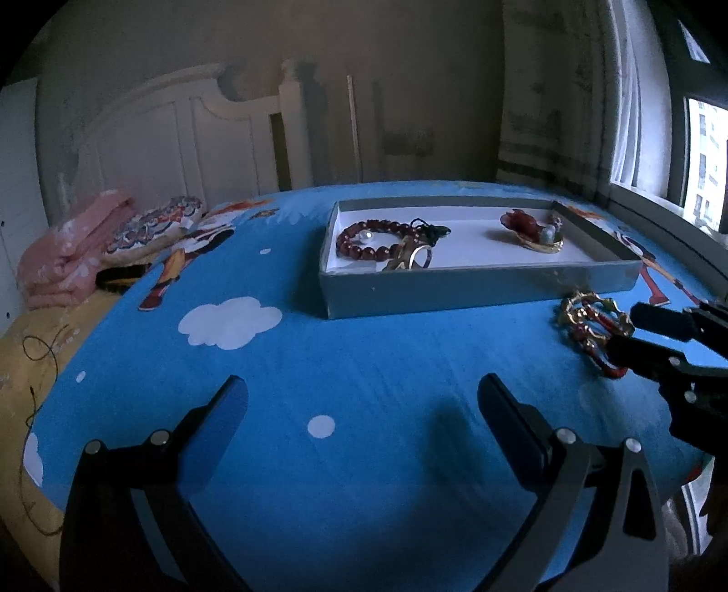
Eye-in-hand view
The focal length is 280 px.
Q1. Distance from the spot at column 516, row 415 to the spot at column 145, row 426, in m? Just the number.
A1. 0.184

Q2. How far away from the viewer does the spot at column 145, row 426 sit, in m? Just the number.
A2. 0.114

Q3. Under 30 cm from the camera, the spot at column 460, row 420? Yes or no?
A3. yes

